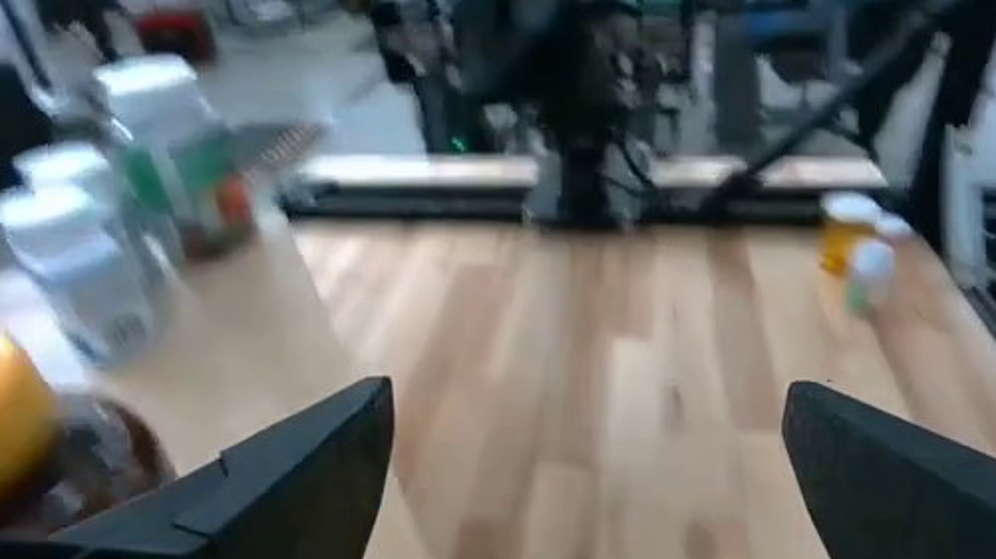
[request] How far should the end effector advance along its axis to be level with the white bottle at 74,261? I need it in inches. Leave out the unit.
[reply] 8.3
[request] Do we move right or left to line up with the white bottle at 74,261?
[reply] left
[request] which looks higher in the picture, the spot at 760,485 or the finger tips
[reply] the finger tips
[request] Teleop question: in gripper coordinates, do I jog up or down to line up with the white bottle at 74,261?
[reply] down
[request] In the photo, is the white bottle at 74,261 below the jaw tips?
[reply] no
